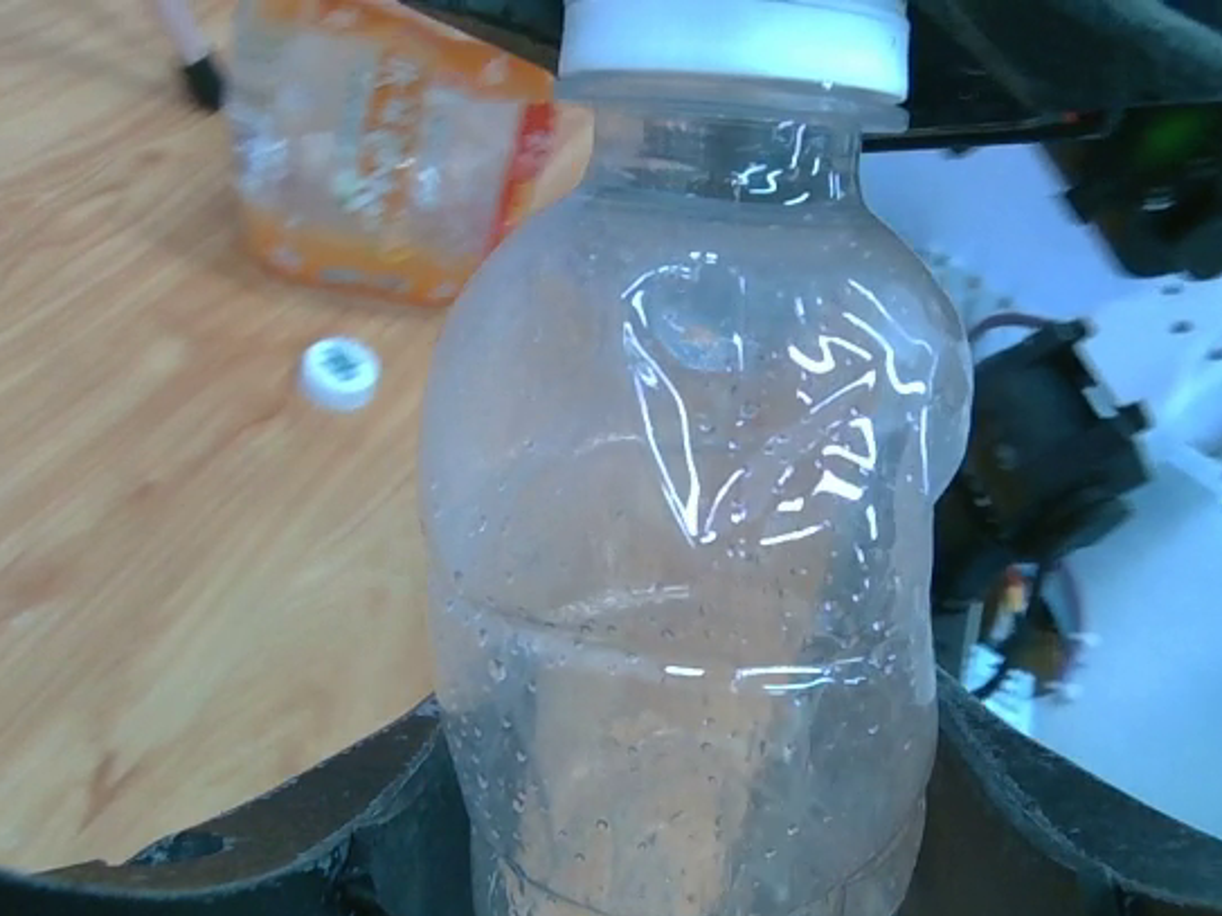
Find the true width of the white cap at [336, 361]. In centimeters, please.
3.1 cm.
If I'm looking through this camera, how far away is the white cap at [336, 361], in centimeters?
41.1 cm.
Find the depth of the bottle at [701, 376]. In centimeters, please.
8.0 cm.
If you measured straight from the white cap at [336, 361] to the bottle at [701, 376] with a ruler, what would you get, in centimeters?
37.4 cm.
